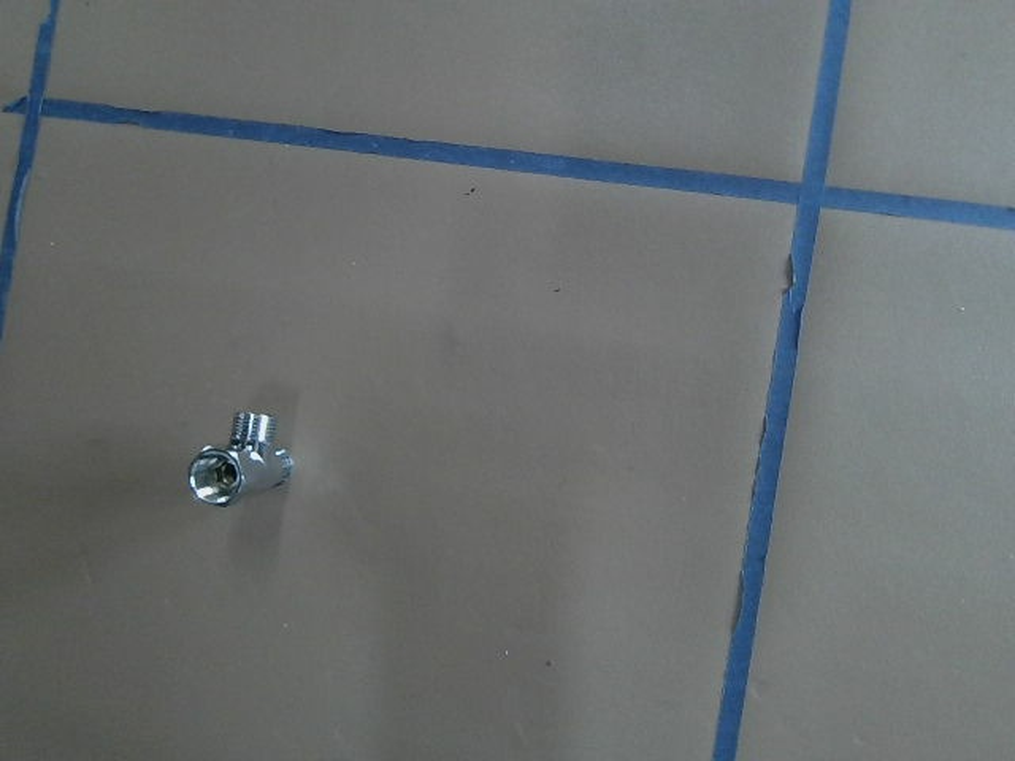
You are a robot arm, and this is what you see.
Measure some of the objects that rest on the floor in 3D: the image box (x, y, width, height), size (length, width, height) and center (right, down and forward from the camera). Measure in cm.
1. chrome metal pipe fitting: [189, 412, 104, 94]; [3.9, 2.7, 5.6]; [-12.0, 3.5, 34.2] cm

